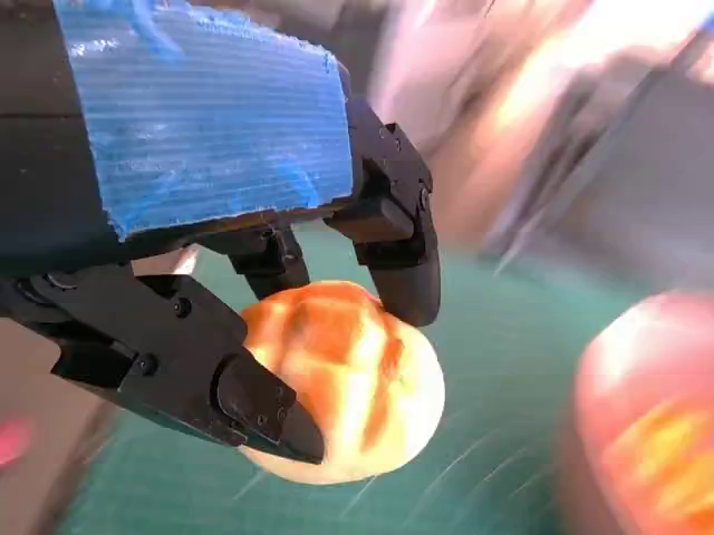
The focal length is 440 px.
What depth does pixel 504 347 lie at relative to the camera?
1.194 feet

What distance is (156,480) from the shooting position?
22.4cm

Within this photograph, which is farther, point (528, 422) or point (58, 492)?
point (528, 422)

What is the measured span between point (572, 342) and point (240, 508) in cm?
30.9

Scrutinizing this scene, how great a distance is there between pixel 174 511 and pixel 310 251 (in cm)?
22.9

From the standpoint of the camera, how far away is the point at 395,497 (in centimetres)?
24.9

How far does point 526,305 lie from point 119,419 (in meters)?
0.342

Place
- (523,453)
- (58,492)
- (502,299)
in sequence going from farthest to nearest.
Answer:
(502,299) → (523,453) → (58,492)

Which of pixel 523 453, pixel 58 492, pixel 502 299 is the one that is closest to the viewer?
pixel 58 492

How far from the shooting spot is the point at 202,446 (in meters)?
0.242

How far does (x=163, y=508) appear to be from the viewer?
21.5cm

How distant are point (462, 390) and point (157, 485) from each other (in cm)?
20.5

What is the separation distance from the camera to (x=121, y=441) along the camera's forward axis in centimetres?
23.4

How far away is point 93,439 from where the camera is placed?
0.231 metres

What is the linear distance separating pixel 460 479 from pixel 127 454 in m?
0.191

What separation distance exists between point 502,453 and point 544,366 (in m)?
0.101

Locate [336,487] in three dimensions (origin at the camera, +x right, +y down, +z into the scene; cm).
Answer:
(-1.1, 12.2, 24.5)

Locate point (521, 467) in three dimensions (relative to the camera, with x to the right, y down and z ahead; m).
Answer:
(0.108, 0.129, 0.284)

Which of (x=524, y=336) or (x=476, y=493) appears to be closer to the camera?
(x=476, y=493)

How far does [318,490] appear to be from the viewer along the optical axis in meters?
0.241

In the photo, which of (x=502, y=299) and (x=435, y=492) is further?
(x=502, y=299)

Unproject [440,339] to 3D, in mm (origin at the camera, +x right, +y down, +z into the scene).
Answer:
(68, 56, 352)

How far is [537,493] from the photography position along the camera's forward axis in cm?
27.3
